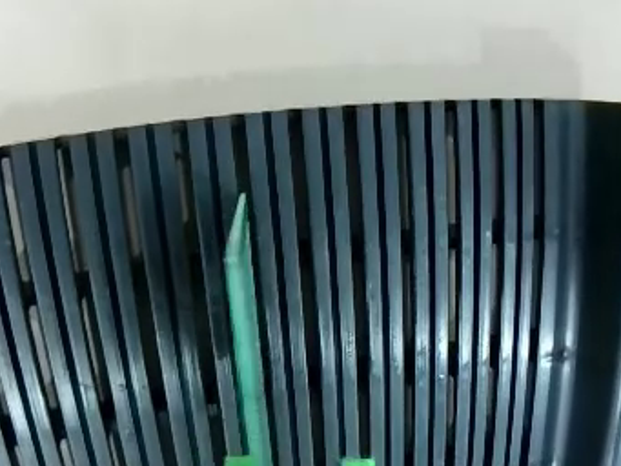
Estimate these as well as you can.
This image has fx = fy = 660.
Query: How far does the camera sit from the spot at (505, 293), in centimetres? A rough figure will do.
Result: Around 21 cm.
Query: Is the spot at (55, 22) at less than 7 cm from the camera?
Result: No.
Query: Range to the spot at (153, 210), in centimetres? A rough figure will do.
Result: Around 17 cm.
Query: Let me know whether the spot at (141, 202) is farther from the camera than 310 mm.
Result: No.
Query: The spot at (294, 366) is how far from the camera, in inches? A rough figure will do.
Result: Around 8 in.
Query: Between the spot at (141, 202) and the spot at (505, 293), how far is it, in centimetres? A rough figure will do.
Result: Around 12 cm.
